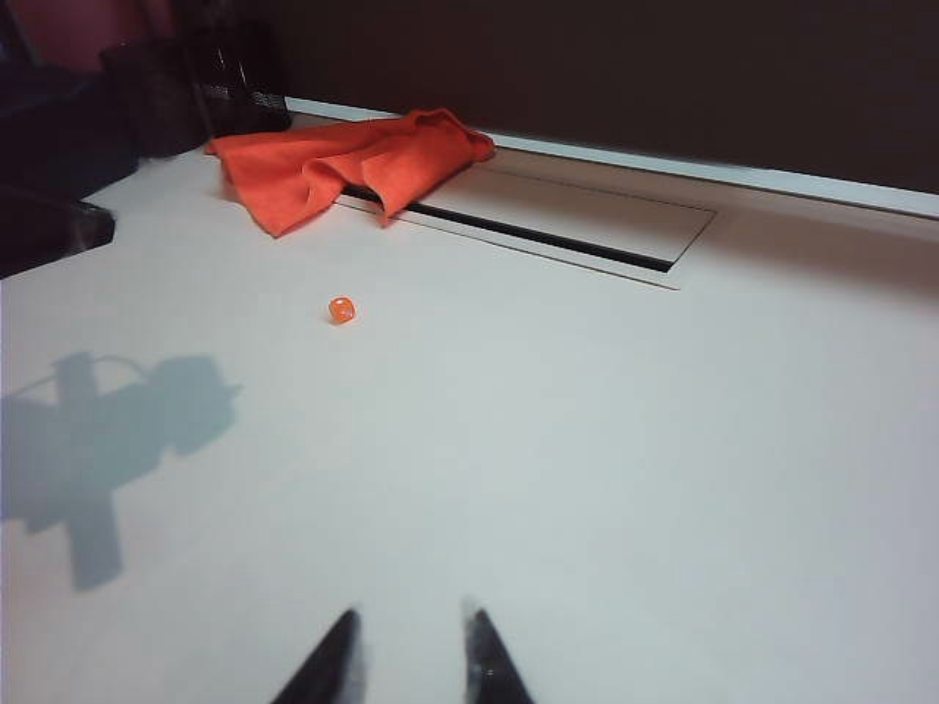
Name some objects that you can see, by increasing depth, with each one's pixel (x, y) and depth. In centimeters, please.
- small orange ball: [341, 310]; 41.4 cm
- orange cloth: [283, 179]; 58.0 cm
- black mesh cup: [238, 74]; 66.8 cm

